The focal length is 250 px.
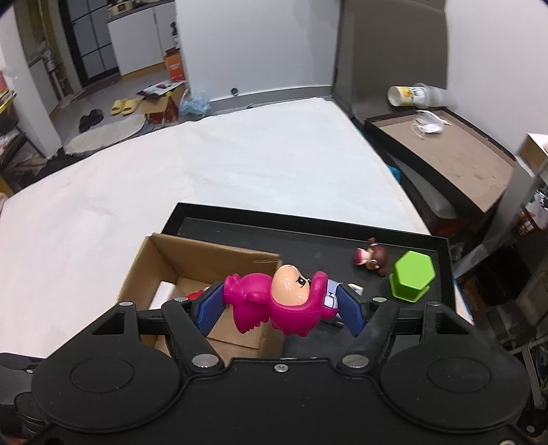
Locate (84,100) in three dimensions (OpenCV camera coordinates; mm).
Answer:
(-2074, -1341, 1856)

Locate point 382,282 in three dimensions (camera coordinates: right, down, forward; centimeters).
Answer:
(13.8, 7.5, 32.5)

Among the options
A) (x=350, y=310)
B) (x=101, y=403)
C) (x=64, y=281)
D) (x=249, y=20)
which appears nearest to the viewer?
(x=101, y=403)

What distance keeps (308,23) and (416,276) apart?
1507 mm

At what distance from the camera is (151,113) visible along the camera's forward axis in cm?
131.2

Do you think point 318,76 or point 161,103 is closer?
point 161,103

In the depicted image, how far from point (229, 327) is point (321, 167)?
0.318 metres

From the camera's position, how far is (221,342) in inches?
10.87

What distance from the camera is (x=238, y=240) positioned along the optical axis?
14.54 inches

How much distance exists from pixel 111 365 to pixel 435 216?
0.511m

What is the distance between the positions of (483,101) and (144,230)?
985mm

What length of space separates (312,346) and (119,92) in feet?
8.407

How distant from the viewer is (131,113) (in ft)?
4.882

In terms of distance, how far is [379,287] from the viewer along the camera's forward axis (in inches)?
12.63

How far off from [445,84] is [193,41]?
1.244 metres

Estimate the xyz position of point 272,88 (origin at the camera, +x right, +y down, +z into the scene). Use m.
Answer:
(-0.054, -0.878, 1.455)

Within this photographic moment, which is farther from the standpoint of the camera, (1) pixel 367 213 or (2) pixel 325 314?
(1) pixel 367 213

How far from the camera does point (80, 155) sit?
124.2cm

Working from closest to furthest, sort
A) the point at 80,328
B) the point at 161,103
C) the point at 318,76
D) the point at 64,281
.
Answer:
1. the point at 80,328
2. the point at 64,281
3. the point at 161,103
4. the point at 318,76

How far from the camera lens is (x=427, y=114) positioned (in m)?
0.605

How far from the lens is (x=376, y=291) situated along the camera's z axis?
1.043ft

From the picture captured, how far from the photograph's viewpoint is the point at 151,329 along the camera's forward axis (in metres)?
0.082

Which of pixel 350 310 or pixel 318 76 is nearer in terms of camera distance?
pixel 350 310
